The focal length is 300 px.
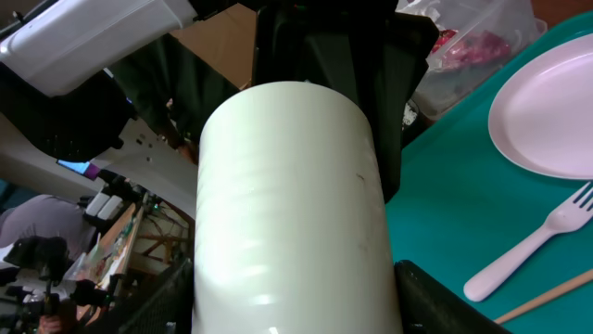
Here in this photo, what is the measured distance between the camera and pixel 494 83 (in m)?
0.44

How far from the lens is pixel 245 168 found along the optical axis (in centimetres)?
8.8

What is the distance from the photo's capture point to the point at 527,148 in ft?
1.15

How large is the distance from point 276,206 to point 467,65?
1.709 ft

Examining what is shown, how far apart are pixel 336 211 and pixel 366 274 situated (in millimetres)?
17

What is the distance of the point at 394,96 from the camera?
13.4 centimetres

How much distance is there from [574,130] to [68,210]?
2235 mm

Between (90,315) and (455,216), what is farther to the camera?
(90,315)

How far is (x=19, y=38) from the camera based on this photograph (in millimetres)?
241

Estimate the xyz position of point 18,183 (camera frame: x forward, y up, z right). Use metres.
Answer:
(2.699, -0.157, -2.502)

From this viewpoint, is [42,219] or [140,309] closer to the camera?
[140,309]

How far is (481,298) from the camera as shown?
0.31 m

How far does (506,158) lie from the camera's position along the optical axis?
0.35 m

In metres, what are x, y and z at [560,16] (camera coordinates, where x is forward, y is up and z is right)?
(0.420, 0.210, 0.374)

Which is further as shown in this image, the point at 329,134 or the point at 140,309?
the point at 329,134

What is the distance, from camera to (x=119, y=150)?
327 millimetres

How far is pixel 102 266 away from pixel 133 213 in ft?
0.96

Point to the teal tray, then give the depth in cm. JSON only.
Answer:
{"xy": [455, 204], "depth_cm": 38.7}
